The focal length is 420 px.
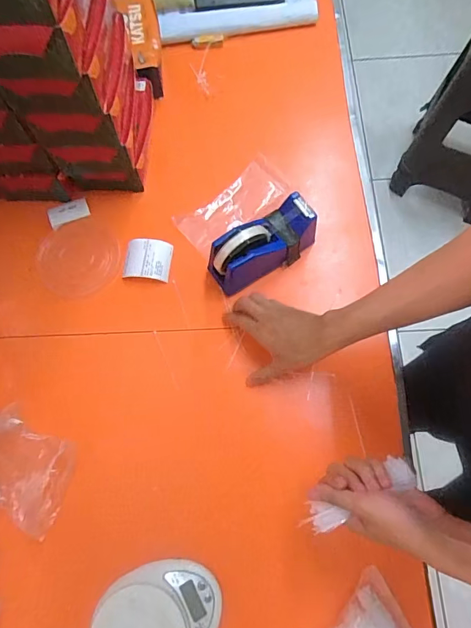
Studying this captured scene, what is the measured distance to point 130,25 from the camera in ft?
2.35

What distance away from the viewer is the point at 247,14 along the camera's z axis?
782 millimetres

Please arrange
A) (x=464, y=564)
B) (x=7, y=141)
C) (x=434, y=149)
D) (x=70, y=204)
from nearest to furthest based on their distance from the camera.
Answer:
(x=464, y=564)
(x=7, y=141)
(x=70, y=204)
(x=434, y=149)

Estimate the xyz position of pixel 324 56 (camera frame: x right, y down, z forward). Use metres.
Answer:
(0.161, -0.464, 0.761)

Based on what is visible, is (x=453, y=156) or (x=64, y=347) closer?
(x=64, y=347)

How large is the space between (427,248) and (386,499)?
1.24 meters

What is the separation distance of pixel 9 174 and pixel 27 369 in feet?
0.94

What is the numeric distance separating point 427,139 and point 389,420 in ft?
3.47

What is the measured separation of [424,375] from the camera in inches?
28.30

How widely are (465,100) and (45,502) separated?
4.444 feet

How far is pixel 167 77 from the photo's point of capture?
71.3 cm

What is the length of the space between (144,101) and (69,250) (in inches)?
10.79

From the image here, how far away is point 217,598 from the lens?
1.625ft

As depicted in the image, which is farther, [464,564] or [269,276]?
[269,276]

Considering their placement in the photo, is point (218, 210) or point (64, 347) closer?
point (64, 347)

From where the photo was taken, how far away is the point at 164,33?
76.4 centimetres

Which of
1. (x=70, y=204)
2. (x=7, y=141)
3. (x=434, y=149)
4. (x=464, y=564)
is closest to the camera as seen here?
(x=464, y=564)

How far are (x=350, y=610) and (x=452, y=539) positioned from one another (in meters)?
0.18

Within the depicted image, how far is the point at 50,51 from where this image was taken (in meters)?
0.41

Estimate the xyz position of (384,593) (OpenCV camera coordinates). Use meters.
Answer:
(0.170, 0.319, 0.481)

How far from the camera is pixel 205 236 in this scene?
65.4cm

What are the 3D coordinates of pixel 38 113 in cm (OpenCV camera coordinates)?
(-23.5, -24.0, 50.4)

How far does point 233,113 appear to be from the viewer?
761 mm
